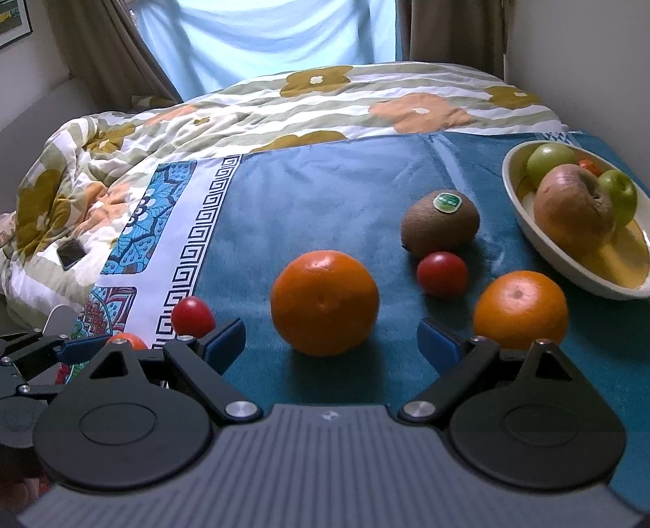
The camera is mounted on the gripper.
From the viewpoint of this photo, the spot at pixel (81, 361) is 149 mm away.
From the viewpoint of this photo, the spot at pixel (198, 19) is 1085 mm away.
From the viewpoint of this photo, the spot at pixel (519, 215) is 194 mm away.
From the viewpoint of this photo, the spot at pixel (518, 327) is 132 mm away.
